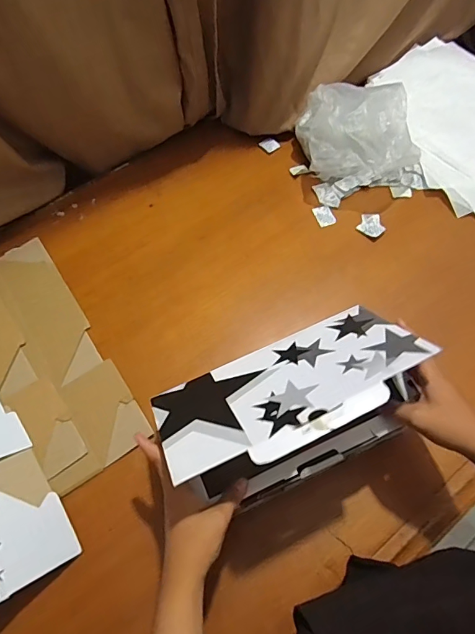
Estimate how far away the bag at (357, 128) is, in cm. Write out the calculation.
Endpoints: (294, 132), (409, 133)
Physical span ≈ 19.8 cm
Span in pixels = √((409 - 294)² + (133 - 132)²) = 115 px
Focal length ≈ 430 px
Distance from the camera = focal length · physical span / span in pixels = 430 · 19.8 / 115 = 74.0 cm
